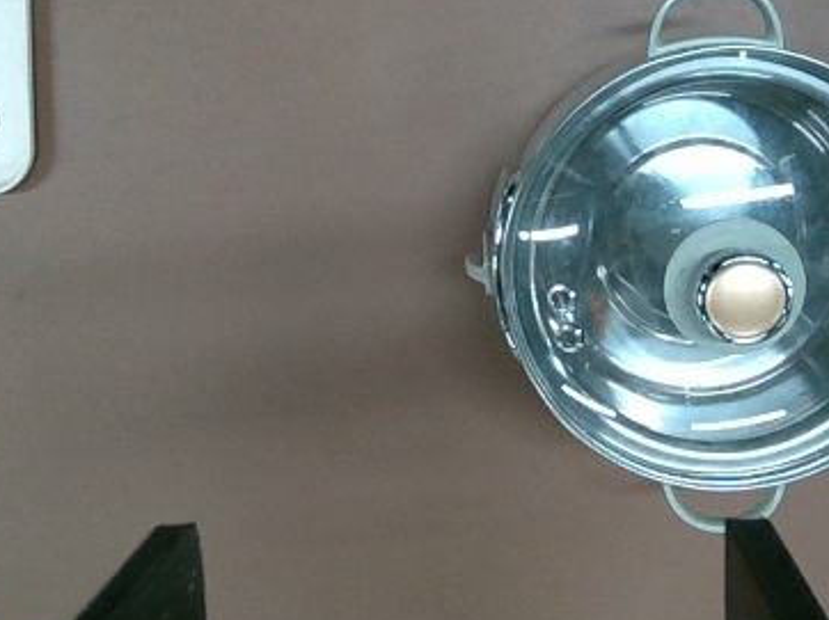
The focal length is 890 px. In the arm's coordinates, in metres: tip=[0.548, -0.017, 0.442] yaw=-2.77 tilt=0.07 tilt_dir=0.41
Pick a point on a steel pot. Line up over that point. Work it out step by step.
Steel pot: at (717, 257)
Going straight down, the gripper lands at: (540, 249)
Gap right in the image ≈ 0.089 m
Gap up in the image ≈ 0.005 m
Image right, in the arm's axes = (cos(yaw), sin(yaw)) = (cos(-2.77), sin(-2.77)) = (-0.932, -0.363)
Image up, in the arm's axes = (-sin(yaw), cos(yaw)) = (0.363, -0.932)
Move = gap right · image right + gap up · image up = 0.089 · (-0.932, -0.363) + 0.005 · (0.363, -0.932) = (-0.081, -0.037) m
Target = tip + move = (0.548, -0.017) + (-0.081, -0.037) = (0.467, -0.054) m
Distance to move = √((-0.081)² + (-0.037)²) = 0.089 m
Already lined up (within 0.02 m)? 0.089 ≥ 0.02, so no
